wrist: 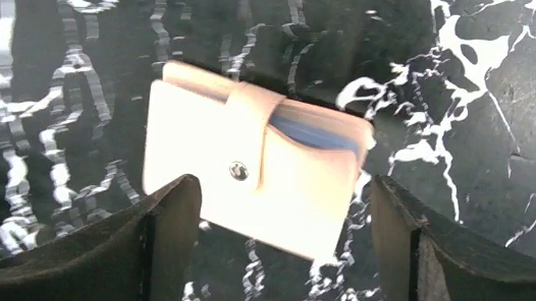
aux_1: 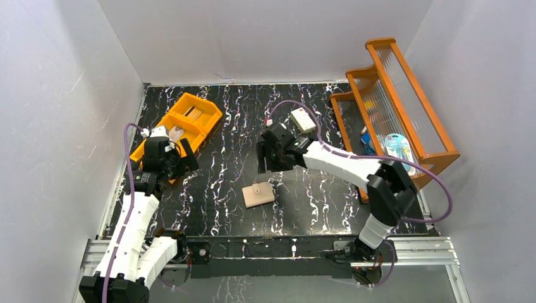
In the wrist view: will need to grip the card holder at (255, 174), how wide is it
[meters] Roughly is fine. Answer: Approx. 0.11m.
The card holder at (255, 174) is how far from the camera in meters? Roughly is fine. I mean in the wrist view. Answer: Approx. 0.20m.
